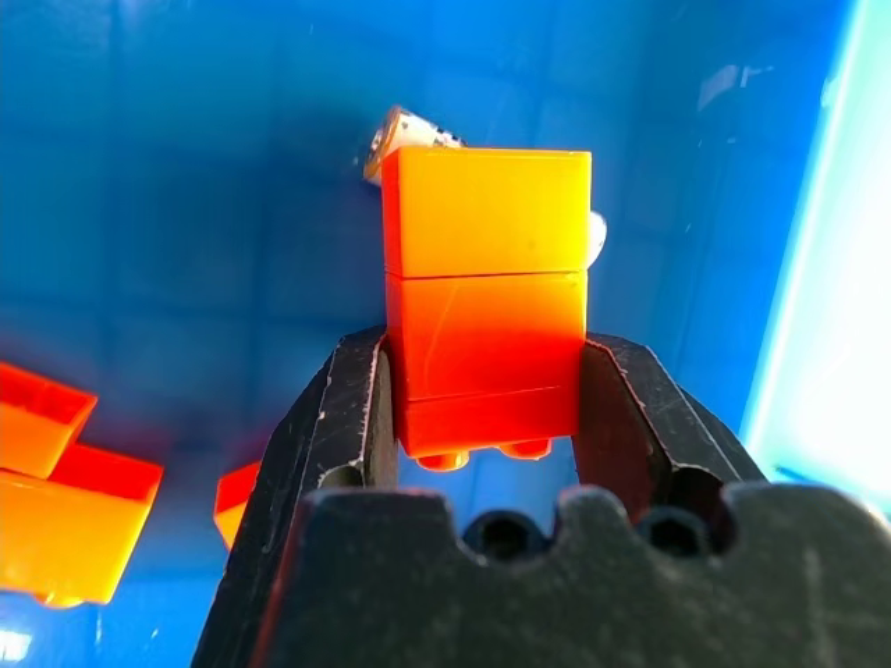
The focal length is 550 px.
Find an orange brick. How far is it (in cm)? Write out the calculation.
Location: (468, 212)
Edge pixels: (487, 149), (487, 274)
Apparent size = 274 - 149 = 125 px
Physical size ≈ 1.9 cm
Distance = focal length × physical size / apparent size = 550 × 1.9 / 125 = 8.4 cm
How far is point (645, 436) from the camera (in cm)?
7.1
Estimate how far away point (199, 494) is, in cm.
10.9
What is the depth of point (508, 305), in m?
0.090
